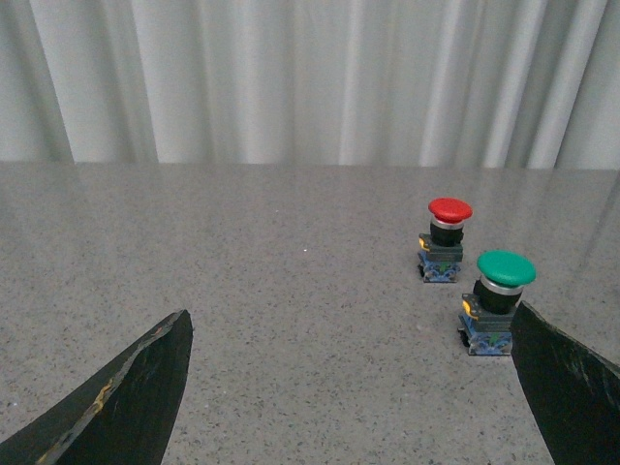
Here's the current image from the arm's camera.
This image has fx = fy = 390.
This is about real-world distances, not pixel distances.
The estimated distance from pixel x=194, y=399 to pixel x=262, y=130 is 19.2 inches.
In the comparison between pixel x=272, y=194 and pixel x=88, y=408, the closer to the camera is pixel x=88, y=408.
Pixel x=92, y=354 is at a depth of 11.4 inches.
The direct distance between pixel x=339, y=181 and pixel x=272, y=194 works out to 4.5 inches.
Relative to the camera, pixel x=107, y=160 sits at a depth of 26.5 inches.
